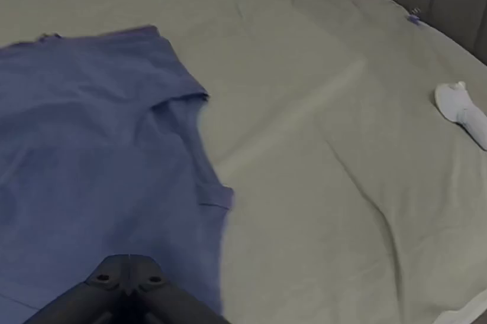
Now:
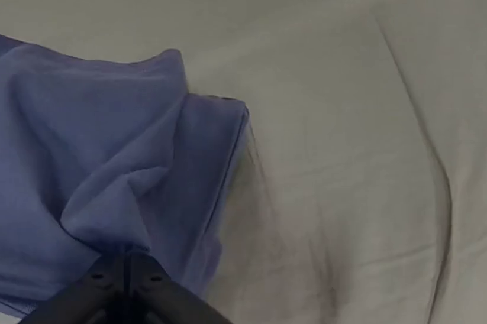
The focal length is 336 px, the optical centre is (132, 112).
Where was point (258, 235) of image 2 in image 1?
[277, 277]
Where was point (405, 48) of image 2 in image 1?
[337, 141]
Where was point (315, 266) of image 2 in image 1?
[316, 286]
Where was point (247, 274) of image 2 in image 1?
[278, 300]
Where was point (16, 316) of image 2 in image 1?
out of view
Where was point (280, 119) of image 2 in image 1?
[268, 207]
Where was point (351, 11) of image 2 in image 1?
[296, 124]
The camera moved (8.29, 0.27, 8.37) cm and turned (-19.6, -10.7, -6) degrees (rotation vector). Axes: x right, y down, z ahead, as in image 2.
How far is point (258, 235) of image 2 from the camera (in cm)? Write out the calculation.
Match in image 1: (277, 277)
Lens distortion: too large to triangulate
Depth ≈ 14.7 cm
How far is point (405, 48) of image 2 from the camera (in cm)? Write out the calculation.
Match in image 1: (337, 141)
Lens distortion: too large to triangulate
Depth ≈ 20.4 cm
